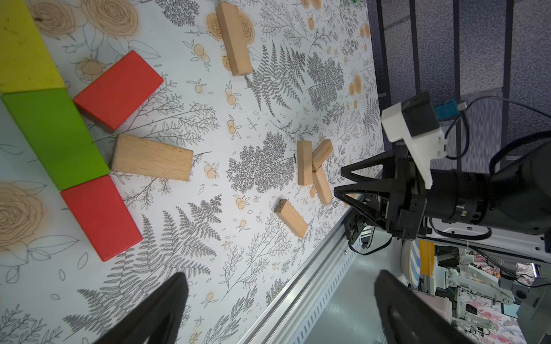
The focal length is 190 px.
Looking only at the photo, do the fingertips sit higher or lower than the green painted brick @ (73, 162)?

lower

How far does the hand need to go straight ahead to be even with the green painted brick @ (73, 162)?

6.1 centimeters

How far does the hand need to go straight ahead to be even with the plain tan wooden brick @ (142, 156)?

8.9 centimeters

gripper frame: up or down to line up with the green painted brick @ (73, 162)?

up

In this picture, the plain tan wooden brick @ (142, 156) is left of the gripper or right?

left

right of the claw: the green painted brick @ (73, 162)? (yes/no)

no

